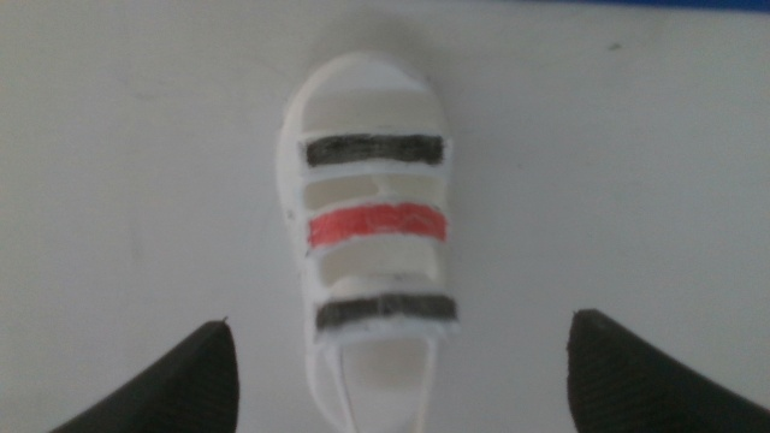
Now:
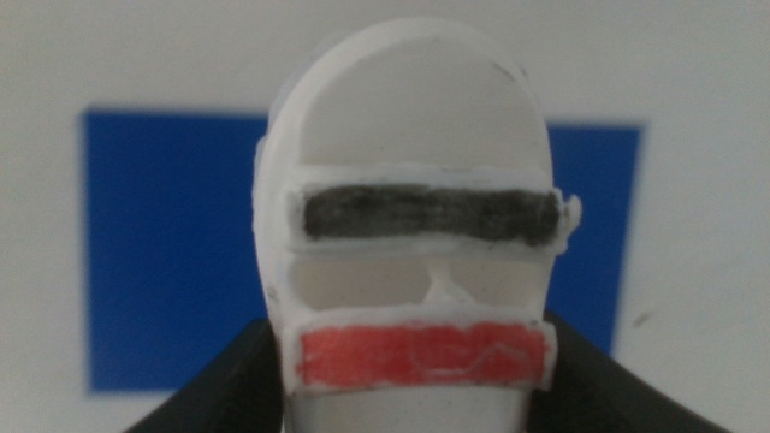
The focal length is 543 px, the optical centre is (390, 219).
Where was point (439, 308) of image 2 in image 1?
moved
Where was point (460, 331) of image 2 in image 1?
moved
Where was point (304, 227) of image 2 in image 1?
moved
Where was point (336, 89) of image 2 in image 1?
moved
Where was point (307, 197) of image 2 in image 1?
moved
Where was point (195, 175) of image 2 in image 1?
out of view
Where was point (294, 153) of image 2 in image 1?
moved
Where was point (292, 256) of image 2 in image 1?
moved
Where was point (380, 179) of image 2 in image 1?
moved
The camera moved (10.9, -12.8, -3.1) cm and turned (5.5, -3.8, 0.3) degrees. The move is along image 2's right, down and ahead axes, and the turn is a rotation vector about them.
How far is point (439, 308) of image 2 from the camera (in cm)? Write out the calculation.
Match in image 1: it moved, so can't triangulate
Depth by eye ~ 8.8 cm
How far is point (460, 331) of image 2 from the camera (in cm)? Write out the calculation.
Match in image 1: it moved, so can't triangulate
Depth by eye ~ 8.7 cm
